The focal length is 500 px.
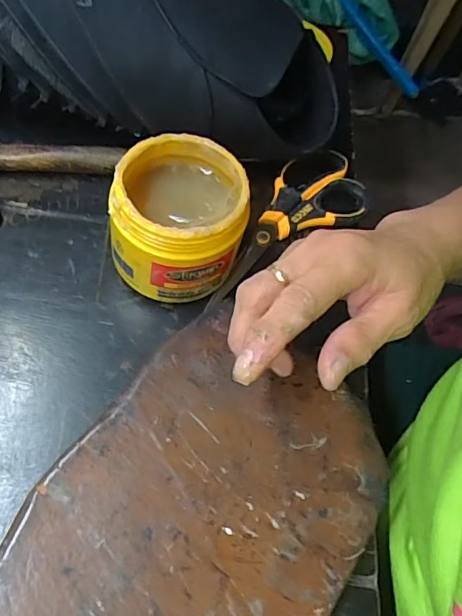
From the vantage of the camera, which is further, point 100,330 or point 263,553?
point 100,330

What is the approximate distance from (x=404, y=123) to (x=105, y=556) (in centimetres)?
154.4

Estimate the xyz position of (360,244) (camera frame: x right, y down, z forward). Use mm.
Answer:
(63, -32, 267)

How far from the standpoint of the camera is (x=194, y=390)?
0.335 meters

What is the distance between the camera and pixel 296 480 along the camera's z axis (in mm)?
320

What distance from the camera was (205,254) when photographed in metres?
0.328

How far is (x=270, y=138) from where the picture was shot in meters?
0.405

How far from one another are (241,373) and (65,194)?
0.856 ft

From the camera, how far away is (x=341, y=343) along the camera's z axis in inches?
10.16

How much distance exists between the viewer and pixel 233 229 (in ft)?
1.072

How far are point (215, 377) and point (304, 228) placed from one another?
0.521 feet

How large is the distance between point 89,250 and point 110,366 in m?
0.101

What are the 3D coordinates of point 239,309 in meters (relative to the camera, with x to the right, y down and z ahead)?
(0.003, 0.001, 0.272)

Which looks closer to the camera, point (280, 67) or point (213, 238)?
point (213, 238)

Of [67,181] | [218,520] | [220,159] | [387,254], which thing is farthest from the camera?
[67,181]

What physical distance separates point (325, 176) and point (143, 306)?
0.655 feet

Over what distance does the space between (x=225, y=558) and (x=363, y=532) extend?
86mm

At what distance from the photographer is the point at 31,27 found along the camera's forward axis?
13.55 inches

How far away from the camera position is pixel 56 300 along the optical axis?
37.0cm

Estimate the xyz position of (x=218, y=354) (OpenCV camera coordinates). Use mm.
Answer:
(-11, 33, 350)

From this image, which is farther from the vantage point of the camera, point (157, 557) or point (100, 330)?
point (100, 330)

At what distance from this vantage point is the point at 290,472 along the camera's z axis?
0.322 metres

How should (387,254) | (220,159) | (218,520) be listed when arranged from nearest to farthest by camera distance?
(387,254) → (218,520) → (220,159)
